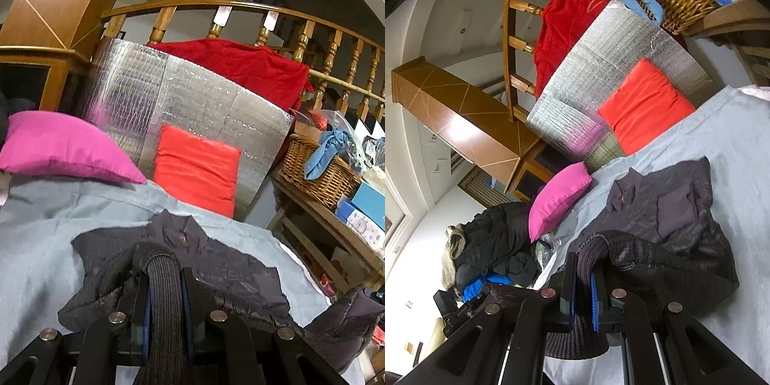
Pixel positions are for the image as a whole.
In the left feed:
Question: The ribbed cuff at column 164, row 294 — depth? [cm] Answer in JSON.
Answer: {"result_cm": 9.6}

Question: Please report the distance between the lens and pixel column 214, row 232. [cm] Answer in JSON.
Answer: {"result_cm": 71.6}

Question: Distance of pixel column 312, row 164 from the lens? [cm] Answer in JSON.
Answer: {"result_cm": 77.3}

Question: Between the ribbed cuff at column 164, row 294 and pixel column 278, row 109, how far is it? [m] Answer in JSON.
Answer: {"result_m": 1.123}

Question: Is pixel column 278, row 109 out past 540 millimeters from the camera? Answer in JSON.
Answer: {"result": true}

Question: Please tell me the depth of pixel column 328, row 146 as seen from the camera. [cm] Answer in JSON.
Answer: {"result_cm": 75.5}

